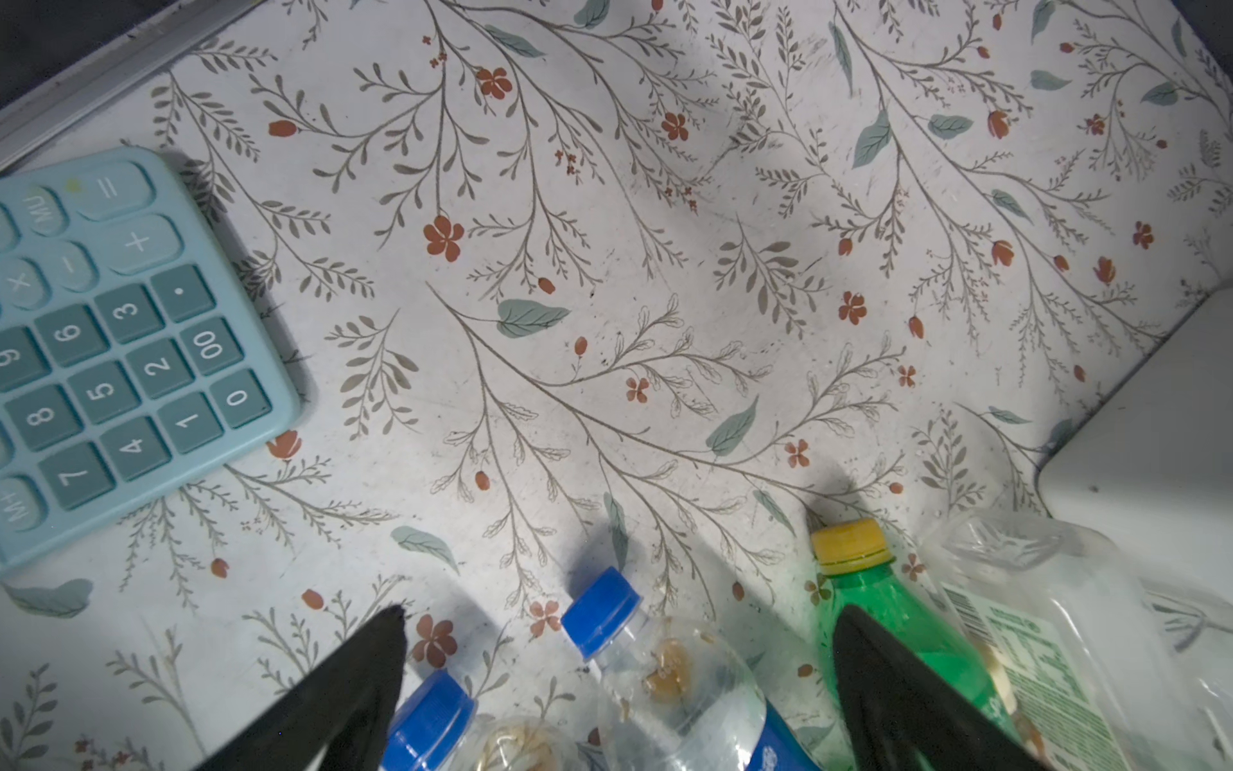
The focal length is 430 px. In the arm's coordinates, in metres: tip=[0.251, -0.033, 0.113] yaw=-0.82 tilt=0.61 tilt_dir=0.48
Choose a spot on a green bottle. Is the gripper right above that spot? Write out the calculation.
Green bottle: at (849, 547)
Spot straight below the gripper: (570, 535)
Gap right in the image ~ 0.118 m
Gap up in the image ~ -0.004 m
Image right, in the arm's axes = (cos(yaw), sin(yaw)) = (cos(-0.82), sin(-0.82)) = (0.682, -0.731)
Image up, in the arm's axes = (-sin(yaw), cos(yaw)) = (0.731, 0.682)
Move = gap right * image right + gap up * image up = 0.118 * (0.682, -0.731) + (-0.004) * (0.731, 0.682) = (0.078, -0.089) m
New position = tip + move = (0.251, -0.033) + (0.078, -0.089) = (0.329, -0.122) m
Length of the move = sqrt(0.078**2 + (-0.089)**2) = 0.118 m
Lined up (within 0.02 m)? 0.118 >= 0.02, so no
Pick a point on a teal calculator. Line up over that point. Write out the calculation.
Teal calculator: at (148, 387)
Spot straight below the gripper: (570, 535)
Gap right in the image ~ -0.154 m
Gap up in the image ~ 0.058 m
Image right, in the arm's axes = (cos(yaw), sin(yaw)) = (cos(-0.82), sin(-0.82)) = (0.682, -0.731)
Image up, in the arm's axes = (-sin(yaw), cos(yaw)) = (0.731, 0.682)
Move = gap right * image right + gap up * image up = -0.154 * (0.682, -0.731) + 0.058 * (0.731, 0.682) = (-0.063, 0.152) m
New position = tip + move = (0.251, -0.033) + (-0.063, 0.152) = (0.188, 0.119) m
Length of the move = sqrt((-0.063)**2 + 0.152**2) = 0.165 m
Lined up already (within 0.02 m)? 0.165 >= 0.02, so no
